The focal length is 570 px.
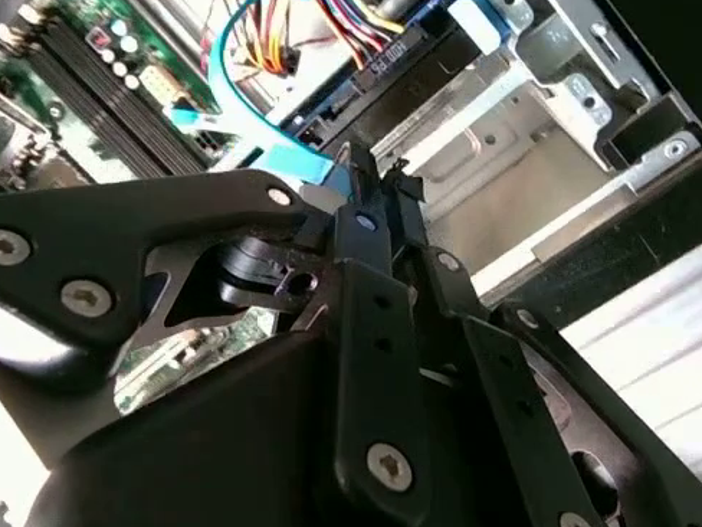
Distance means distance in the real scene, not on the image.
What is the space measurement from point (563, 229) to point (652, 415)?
280 mm

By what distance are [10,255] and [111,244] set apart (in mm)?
13

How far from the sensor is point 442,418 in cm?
8.7

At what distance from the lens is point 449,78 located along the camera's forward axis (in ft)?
0.548

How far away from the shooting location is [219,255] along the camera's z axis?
10.7 cm

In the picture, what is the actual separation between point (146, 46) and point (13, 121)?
0.098m

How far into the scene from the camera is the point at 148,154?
335 mm

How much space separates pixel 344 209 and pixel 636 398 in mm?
337

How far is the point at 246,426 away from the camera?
6.9cm

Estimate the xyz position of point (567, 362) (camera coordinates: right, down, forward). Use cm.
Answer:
(4.3, 1.9, 11.5)

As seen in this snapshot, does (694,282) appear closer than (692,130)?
No

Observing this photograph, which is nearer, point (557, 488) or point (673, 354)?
point (557, 488)

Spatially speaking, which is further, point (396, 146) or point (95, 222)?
point (396, 146)

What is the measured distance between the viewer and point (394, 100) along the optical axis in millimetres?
172

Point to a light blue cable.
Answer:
(233, 94)

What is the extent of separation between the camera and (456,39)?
162 millimetres

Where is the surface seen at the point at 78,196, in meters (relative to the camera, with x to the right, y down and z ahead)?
(-0.041, -0.010, 0.083)

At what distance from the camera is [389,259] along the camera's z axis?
0.372ft
